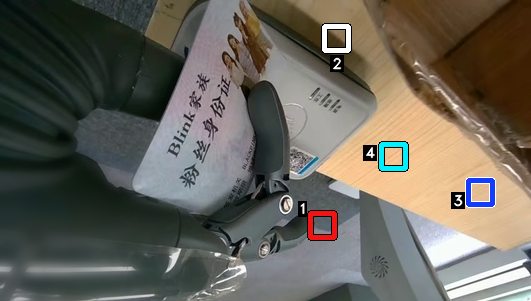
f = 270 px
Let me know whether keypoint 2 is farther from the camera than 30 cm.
No
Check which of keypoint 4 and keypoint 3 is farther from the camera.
Keypoint 3
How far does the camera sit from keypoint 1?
195.0 cm
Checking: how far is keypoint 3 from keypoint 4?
15.3 cm
